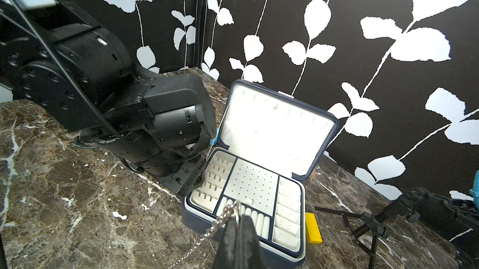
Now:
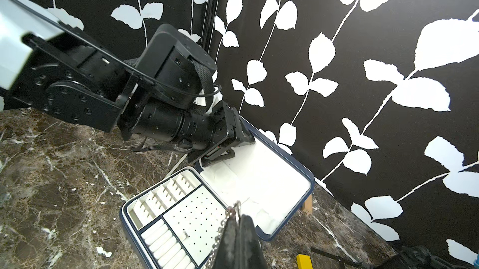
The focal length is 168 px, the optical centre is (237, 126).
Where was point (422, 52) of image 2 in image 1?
[420, 1]
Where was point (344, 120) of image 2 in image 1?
[344, 84]
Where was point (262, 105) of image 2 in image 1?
[261, 81]
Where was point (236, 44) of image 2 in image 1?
[231, 21]
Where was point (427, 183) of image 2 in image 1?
[429, 137]
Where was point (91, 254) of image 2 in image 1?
[108, 217]
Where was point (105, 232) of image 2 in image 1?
[119, 199]
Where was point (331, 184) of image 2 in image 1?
[334, 152]
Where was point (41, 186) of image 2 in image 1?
[56, 163]
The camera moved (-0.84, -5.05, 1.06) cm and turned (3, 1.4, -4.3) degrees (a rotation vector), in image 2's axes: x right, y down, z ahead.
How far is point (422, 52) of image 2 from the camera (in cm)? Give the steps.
In image 1: (420, 1)
Lens distortion: small, but non-square pixels can throw off triangulation
Depth: about 37.5 cm
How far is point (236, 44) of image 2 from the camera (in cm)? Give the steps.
In image 1: (231, 21)
Lens distortion: small, but non-square pixels can throw off triangulation
Depth: about 70.1 cm
